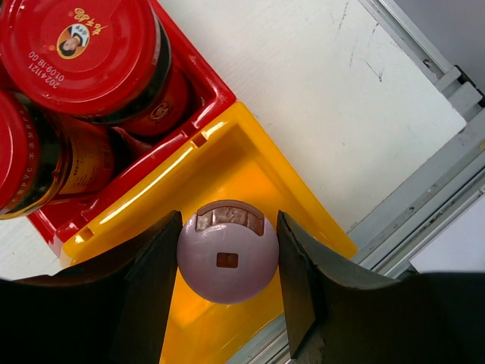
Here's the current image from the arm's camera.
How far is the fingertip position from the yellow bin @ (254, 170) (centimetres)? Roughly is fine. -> The fingertips are 11 centimeters from the yellow bin @ (254, 170).
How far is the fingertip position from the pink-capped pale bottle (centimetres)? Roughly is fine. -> The fingertips are 3 centimeters from the pink-capped pale bottle.
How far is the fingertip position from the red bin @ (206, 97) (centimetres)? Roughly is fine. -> The fingertips are 9 centimeters from the red bin @ (206, 97).
